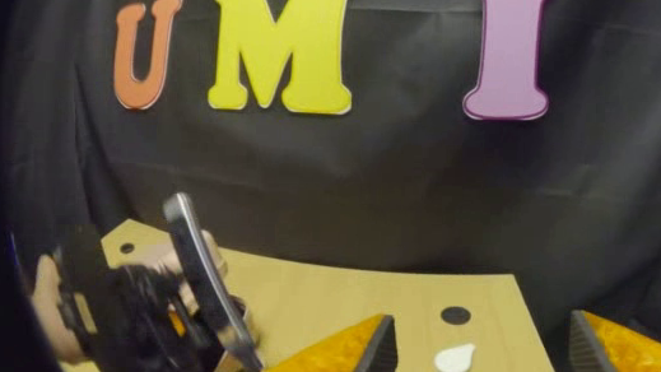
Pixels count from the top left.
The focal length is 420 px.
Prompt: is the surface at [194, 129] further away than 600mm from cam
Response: Yep

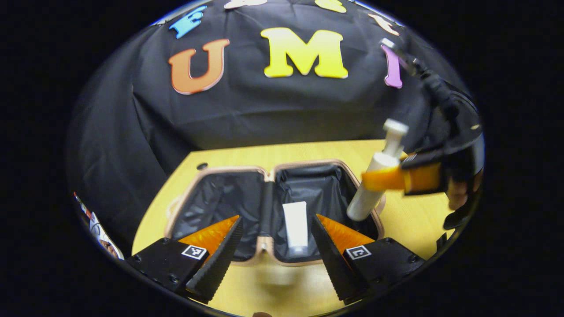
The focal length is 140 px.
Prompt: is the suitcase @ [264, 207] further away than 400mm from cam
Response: Nope

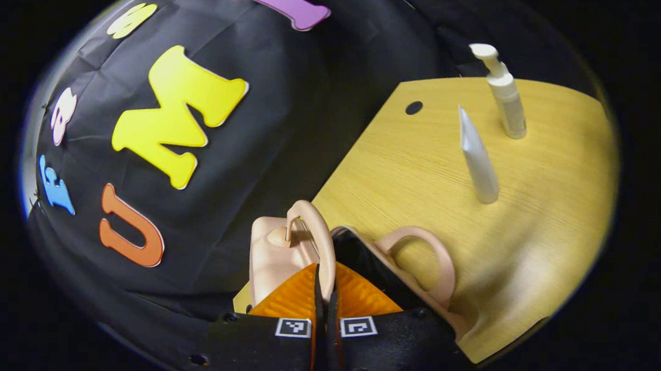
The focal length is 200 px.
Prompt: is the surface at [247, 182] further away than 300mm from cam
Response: Yep

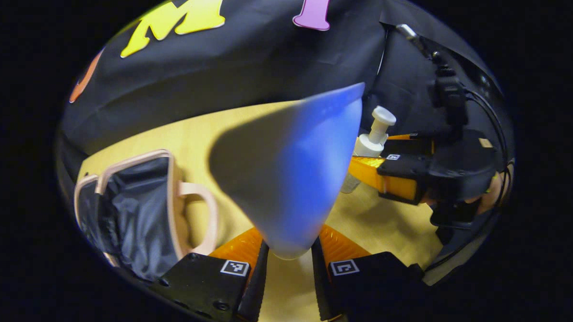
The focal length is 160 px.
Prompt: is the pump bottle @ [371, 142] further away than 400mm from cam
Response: Nope

